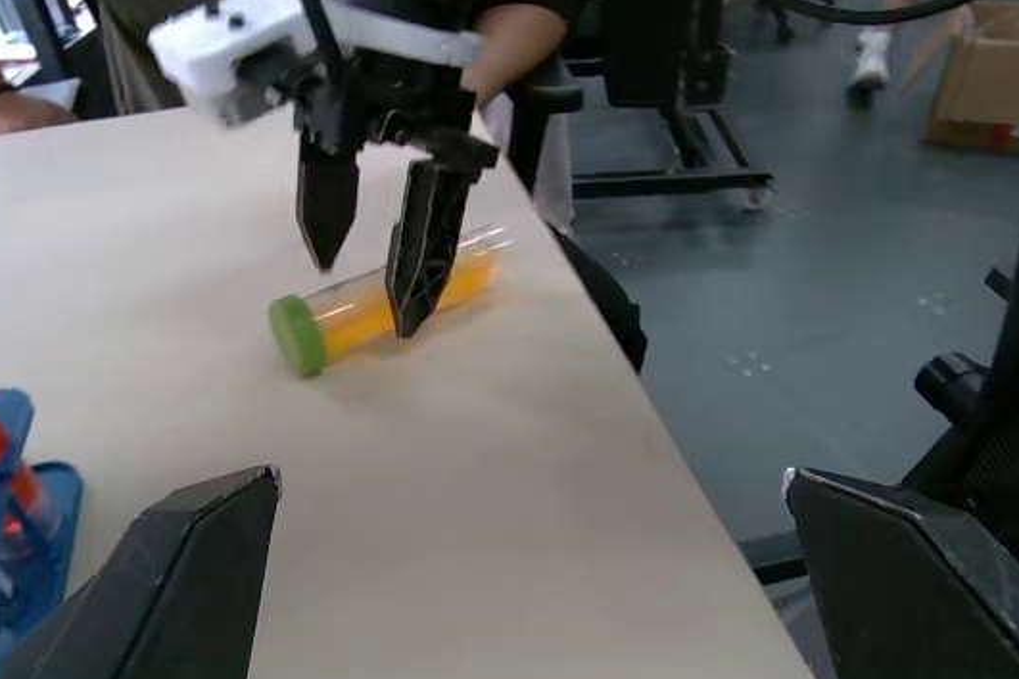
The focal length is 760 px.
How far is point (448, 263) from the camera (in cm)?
32.2
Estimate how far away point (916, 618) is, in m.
0.07
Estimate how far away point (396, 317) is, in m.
0.34
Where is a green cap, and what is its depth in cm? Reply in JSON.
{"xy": [294, 327], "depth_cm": 33.3}
